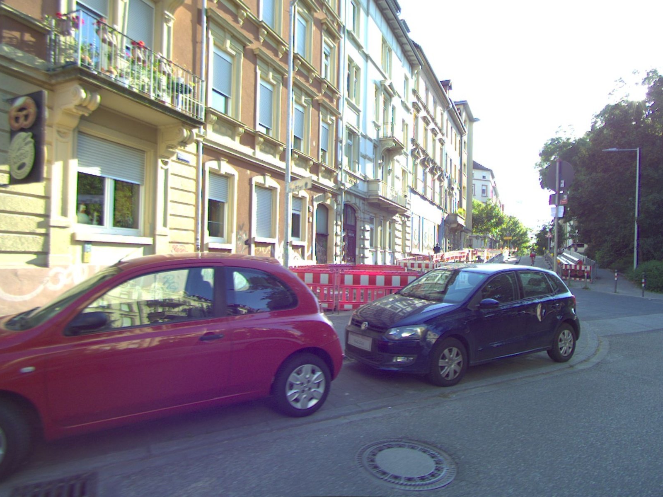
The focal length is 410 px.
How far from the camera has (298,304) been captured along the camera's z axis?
4016 mm

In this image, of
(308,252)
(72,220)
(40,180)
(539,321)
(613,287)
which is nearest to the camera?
(539,321)

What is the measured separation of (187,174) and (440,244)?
1336 inches

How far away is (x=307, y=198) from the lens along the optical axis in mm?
16640

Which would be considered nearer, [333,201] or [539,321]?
[539,321]

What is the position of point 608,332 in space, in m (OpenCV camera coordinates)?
(5.78, 1.68, 8.32)

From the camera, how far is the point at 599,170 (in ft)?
82.5

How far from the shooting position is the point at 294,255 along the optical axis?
15831 mm

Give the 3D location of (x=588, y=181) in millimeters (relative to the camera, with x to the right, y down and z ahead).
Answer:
(17350, -4371, 27030)

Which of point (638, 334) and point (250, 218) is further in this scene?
point (250, 218)

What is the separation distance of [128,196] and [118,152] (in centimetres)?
123

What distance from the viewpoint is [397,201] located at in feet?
81.9

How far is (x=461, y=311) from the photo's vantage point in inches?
204

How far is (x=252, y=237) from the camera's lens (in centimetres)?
1339

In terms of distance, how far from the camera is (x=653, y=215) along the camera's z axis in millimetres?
22286

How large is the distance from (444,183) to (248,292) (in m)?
41.3

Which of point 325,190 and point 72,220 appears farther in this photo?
point 325,190

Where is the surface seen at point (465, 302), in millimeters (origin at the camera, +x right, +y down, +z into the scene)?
(1749, 675, 5278)

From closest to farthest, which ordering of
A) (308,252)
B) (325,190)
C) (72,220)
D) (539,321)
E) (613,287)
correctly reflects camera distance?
(539,321) → (72,220) → (308,252) → (325,190) → (613,287)

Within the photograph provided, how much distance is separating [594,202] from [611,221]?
4614 millimetres

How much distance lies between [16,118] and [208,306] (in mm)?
5543

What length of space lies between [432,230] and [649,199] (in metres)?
17.7

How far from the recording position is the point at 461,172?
53.0 meters
